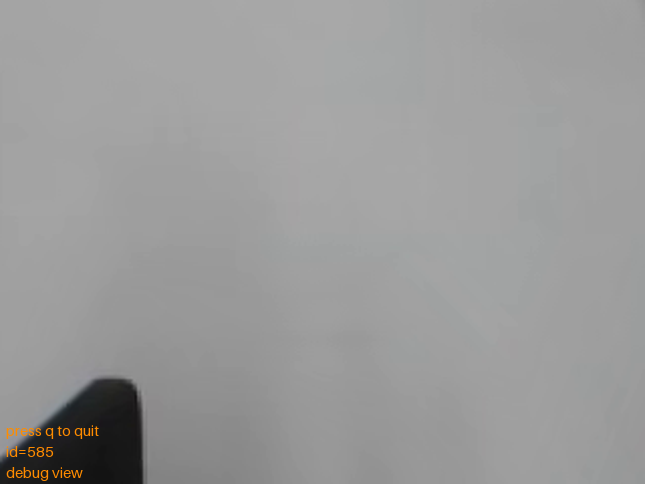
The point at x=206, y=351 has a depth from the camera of 433 mm.
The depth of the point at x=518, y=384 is 410 mm.
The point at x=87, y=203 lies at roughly 491 mm from the camera.
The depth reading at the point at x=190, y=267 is 462 mm.
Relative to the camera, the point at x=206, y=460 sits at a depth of 401 mm.
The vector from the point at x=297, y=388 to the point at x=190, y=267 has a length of 83 mm.
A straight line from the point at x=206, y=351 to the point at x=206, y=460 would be 50 mm long.
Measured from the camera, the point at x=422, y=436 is 400 mm away.
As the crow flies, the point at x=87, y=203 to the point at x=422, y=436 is 204 mm.
